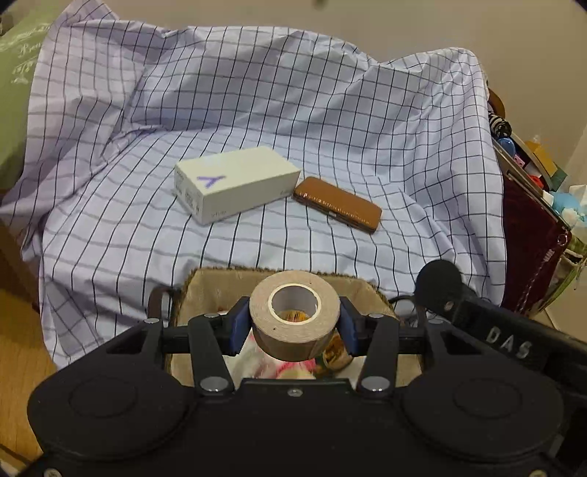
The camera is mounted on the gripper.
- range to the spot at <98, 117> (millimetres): 347
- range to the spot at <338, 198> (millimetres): 448
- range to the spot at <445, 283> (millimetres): 160
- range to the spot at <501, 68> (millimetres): 532
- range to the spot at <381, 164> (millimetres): 583
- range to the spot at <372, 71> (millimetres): 491
